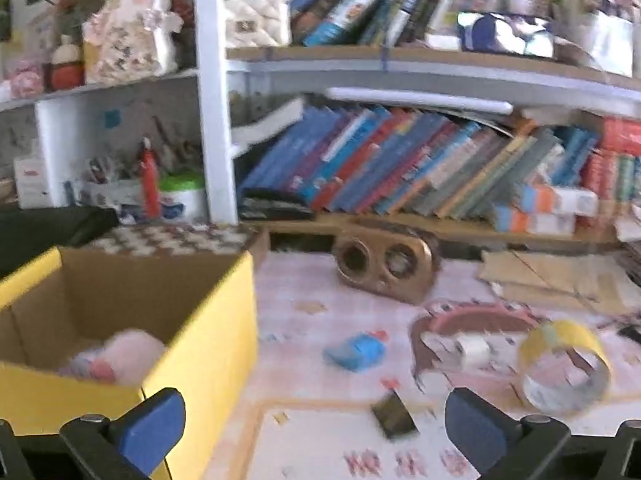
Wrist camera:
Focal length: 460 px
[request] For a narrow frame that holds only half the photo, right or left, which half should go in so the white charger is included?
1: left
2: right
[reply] 2
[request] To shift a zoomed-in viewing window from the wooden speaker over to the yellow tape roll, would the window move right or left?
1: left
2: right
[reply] 2
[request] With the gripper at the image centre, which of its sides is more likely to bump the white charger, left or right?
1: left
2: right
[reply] 2
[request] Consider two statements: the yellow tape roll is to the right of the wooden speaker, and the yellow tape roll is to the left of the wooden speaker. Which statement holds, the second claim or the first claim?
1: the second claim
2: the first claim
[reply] 2
